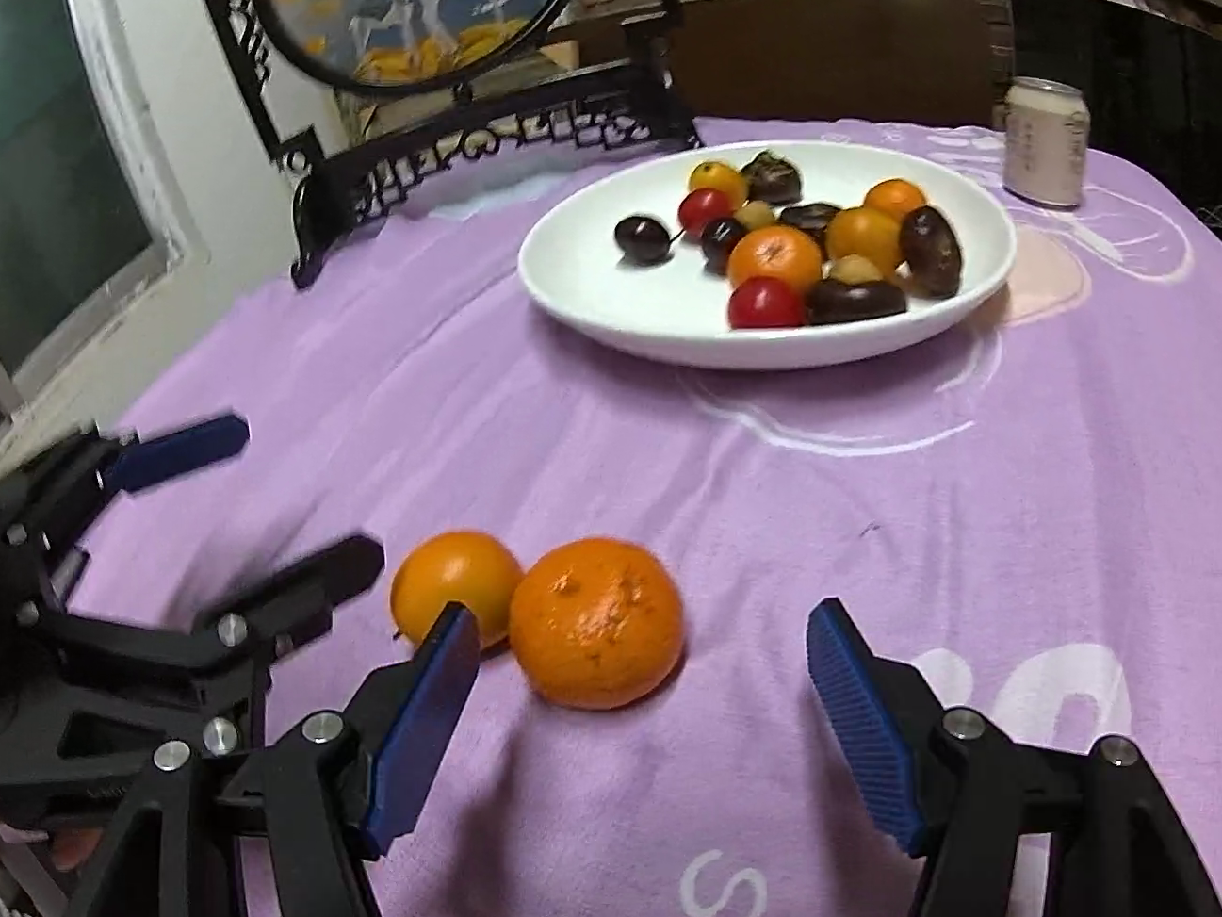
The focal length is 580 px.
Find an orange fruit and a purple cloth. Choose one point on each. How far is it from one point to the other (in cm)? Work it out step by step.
Orange fruit: at (594, 617), depth ~ 13.2 cm
Purple cloth: at (1113, 502), depth ~ 14.7 cm
Offset across the image ~ 17.0 cm
Depth offset = 14.7 - 13.2 = 1.5 cm
Total distance = sqrt(offset across the image**2 + depth offset**2) = sqrt(17.0**2 + 1.5**2) = 17.1 cm
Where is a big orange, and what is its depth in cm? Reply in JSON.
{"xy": [777, 252], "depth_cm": 21.8}
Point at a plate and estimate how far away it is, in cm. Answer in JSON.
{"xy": [667, 311], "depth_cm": 26.8}
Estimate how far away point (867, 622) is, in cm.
14.7
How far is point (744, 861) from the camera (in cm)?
10.9
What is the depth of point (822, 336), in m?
0.183
